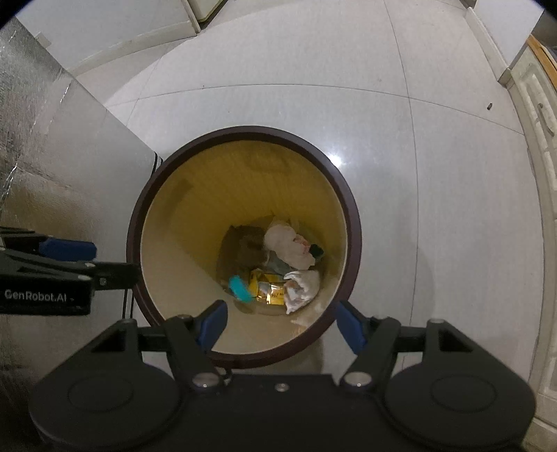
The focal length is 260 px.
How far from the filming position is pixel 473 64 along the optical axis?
0.530 metres

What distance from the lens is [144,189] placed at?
26.8 cm

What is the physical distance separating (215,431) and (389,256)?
19.24 inches

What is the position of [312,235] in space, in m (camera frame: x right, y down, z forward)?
(0.050, -0.010, 0.460)

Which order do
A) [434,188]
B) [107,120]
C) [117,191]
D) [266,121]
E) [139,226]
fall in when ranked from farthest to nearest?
1. [266,121]
2. [434,188]
3. [117,191]
4. [107,120]
5. [139,226]

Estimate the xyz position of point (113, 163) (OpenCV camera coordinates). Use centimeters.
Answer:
(-32.7, -14.8, 40.2)

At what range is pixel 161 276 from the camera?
29.6 cm

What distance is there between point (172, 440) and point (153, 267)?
285 millimetres

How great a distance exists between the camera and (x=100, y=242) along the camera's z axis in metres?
0.400

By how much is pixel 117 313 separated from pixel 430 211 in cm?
70.6

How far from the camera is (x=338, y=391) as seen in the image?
0.053 metres

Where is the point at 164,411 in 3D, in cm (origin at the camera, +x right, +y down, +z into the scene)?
(-2.5, 3.6, 4.1)

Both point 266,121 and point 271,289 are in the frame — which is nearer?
point 271,289

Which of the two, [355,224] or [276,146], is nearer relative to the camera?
[355,224]

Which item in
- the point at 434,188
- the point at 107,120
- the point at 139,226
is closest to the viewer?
the point at 139,226

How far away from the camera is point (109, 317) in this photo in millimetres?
437

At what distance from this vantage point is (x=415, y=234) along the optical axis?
0.476 meters

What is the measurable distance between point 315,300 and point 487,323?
0.412m

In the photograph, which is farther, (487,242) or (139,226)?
(487,242)

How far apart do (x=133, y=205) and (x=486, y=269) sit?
0.789 metres

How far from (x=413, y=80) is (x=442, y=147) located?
22.1cm

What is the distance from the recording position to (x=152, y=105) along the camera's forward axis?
624mm

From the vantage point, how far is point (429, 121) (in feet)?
1.684
